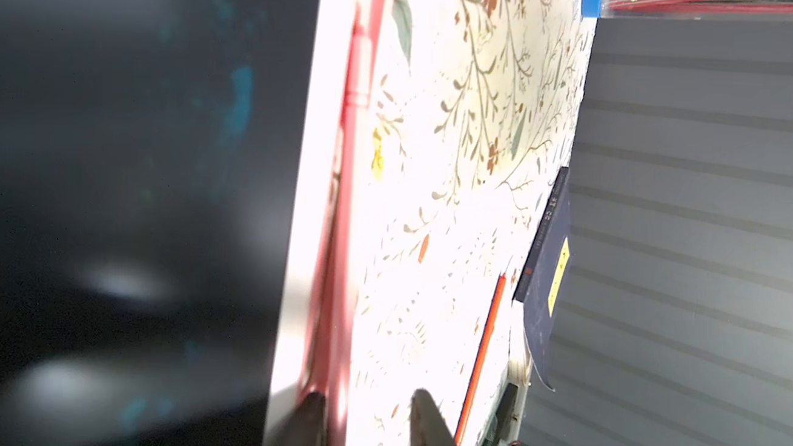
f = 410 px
Input: In the approach direction, what's the distance between the fingertips and the pink stylus at <357, 68>? Report lengths in millimetres. No need to be exact. Digits only.
Output: 24
Input: How far left or right should I steer the arm to line up with the writing tablet at <317, 143>? Report lengths in millimetres. No need to be exact.
Output: 9 left
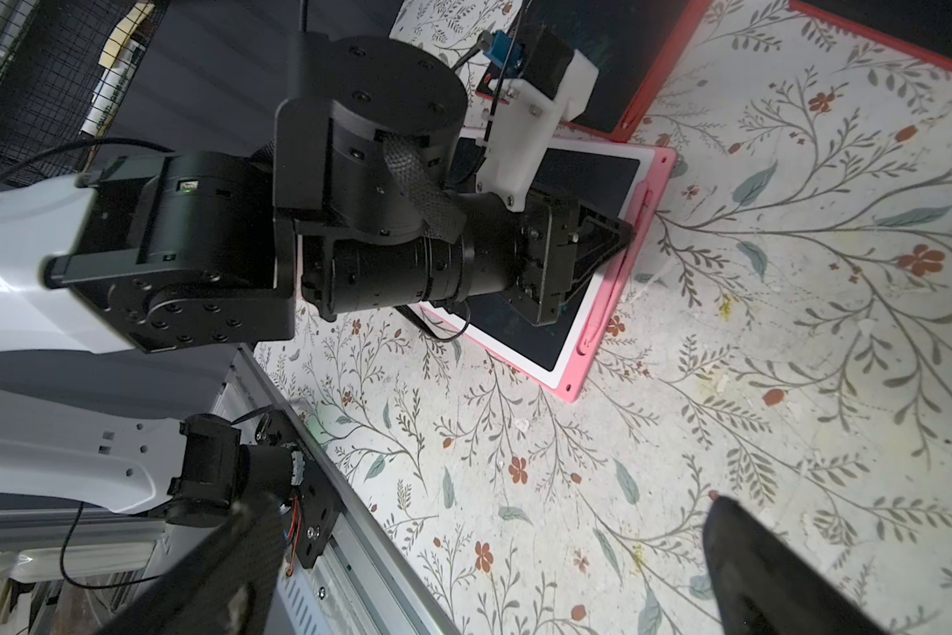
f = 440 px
Input: In the approach direction, what's the distance between the fingertips and the tablet at <600, 321>? Report lengths in millimetres. No need to be exact. Digits only.
Output: 205
Input: How far left or right should I steer the arm to line up with the tablet at <600, 321>? Report lengths in millimetres. No need to be exact.
Output: 73 right
